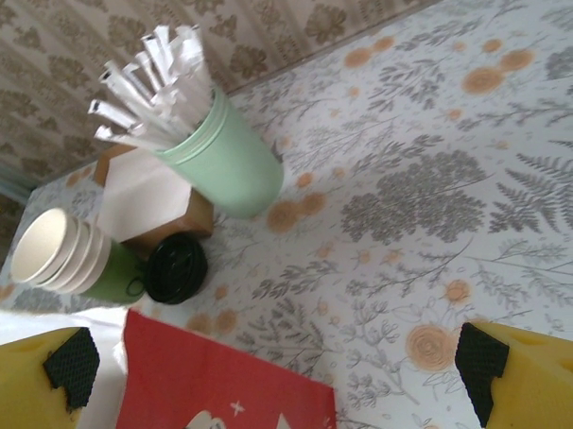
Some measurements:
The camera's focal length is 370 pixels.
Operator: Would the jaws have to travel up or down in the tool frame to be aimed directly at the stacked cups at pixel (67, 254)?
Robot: To aim directly at the stacked cups at pixel (67, 254), the end effector must shift, in its own frame, down.
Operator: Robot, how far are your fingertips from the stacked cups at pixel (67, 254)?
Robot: Around 37.6 centimetres to the stacked cups at pixel (67, 254).
